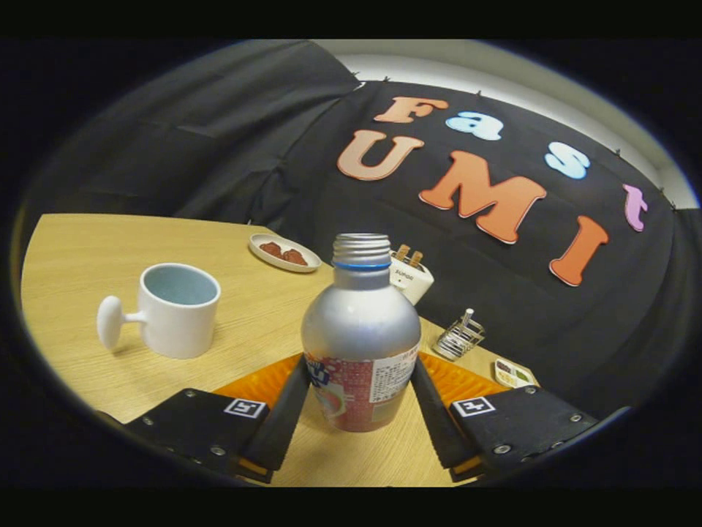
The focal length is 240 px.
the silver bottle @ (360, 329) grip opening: 0.059 m.
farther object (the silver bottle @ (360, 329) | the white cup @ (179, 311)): The white cup.
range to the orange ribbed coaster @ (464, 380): 0.100 m.
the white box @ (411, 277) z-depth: 0.474 m.
